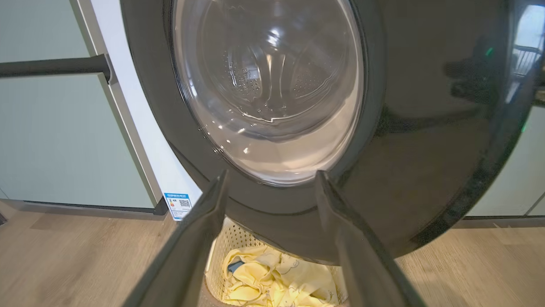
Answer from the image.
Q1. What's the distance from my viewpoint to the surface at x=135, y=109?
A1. From where the picture was taken, the surface at x=135, y=109 is about 443mm away.

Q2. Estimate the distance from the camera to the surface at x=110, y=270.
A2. Relative to the camera, the surface at x=110, y=270 sits at a depth of 580mm.

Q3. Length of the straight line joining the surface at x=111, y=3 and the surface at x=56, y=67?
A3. Going straight from the surface at x=111, y=3 to the surface at x=56, y=67 covers 189mm.

